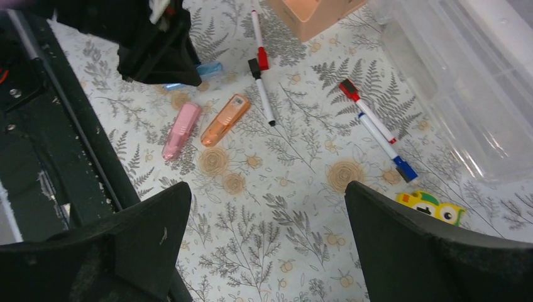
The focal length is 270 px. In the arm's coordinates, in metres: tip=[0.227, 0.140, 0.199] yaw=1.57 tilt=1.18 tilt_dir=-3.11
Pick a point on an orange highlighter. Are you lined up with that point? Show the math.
Orange highlighter: at (236, 108)
Spot straight below the gripper: (285, 216)
Offset right in the image ≈ -0.062 m
Offset up in the image ≈ 0.141 m
Image right, in the arm's axes = (cos(yaw), sin(yaw)) = (cos(1.57), sin(1.57)) = (0.001, 1.000)
Image up, in the arm's axes = (-sin(yaw), cos(yaw)) = (-1.000, 0.001)
Move = offset right · image right + offset up · image up = -0.062 · (0.001, 1.000) + 0.141 · (-1.000, 0.001) = (-0.141, -0.062) m
Goal = tip + move = (0.227, 0.140) + (-0.141, -0.062) = (0.086, 0.078) m
Length of the move = √((-0.141)² + (-0.062)²) = 0.154 m
Lined up (within 0.02 m)? 0.154 ≥ 0.02, so no
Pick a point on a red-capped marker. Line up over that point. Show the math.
Red-capped marker: at (261, 53)
Spot straight below the gripper: (285, 216)
Offset right in the image ≈ -0.027 m
Offset up in the image ≈ 0.226 m
Image right, in the arm's axes = (cos(yaw), sin(yaw)) = (cos(1.57), sin(1.57)) = (0.001, 1.000)
Image up, in the arm's axes = (-sin(yaw), cos(yaw)) = (-1.000, 0.001)
Move = offset right · image right + offset up · image up = -0.027 · (0.001, 1.000) + 0.226 · (-1.000, 0.001) = (-0.226, -0.027) m
Goal = tip + move = (0.227, 0.140) + (-0.226, -0.027) = (0.001, 0.113) m
Length of the move = √((-0.226)² + (-0.027)²) = 0.228 m
Already lined up (within 0.02 m)? 0.228 ≥ 0.02, so no
